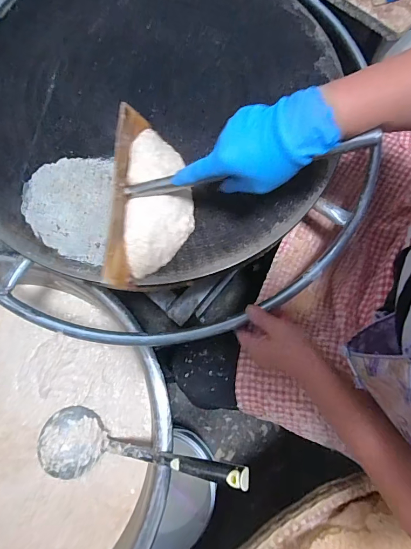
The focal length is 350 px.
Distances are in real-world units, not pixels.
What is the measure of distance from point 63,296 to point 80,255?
0.888 feet

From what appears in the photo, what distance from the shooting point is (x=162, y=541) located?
2.576 ft

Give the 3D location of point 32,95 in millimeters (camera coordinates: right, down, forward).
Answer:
(-260, -272, 528)

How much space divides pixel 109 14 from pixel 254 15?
233mm

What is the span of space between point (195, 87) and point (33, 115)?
0.245 m

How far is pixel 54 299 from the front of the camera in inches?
27.42

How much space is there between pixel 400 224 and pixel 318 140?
30.9 centimetres

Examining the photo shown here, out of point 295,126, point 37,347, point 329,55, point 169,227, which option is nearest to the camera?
point 295,126

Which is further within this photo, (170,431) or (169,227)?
(170,431)

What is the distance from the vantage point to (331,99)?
28.7 cm

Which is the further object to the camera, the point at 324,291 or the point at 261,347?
the point at 324,291

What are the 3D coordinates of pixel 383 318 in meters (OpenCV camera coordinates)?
(0.196, 0.048, 0.378)

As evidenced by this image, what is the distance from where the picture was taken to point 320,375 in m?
0.407

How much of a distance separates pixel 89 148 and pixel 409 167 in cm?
50.2

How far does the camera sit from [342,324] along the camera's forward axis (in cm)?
49.5

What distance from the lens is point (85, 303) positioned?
0.695m

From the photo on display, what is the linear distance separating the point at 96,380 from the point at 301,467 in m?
0.584

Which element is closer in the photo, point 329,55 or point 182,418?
point 329,55

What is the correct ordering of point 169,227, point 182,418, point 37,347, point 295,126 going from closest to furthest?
point 295,126 → point 169,227 → point 37,347 → point 182,418

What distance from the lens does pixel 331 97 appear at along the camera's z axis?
0.287 m

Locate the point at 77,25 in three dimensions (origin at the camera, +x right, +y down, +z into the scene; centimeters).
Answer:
(-20.1, -39.3, 53.6)

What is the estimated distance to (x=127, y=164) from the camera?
43.9 cm

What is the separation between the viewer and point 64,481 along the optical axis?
2.068ft
